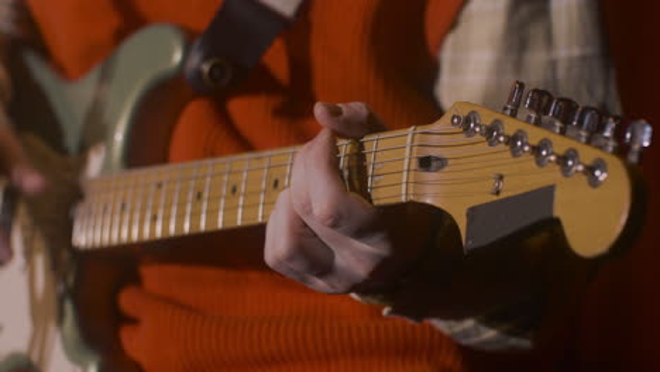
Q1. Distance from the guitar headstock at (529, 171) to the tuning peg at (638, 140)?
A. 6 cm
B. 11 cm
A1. A

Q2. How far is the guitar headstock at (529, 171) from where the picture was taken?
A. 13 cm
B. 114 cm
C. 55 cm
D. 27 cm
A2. C

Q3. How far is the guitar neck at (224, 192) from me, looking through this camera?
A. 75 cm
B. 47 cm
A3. A

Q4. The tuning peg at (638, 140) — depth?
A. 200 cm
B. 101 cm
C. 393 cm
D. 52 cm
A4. D

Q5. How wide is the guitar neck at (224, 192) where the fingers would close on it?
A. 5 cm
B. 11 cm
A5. A

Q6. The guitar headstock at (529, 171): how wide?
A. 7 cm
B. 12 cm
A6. A

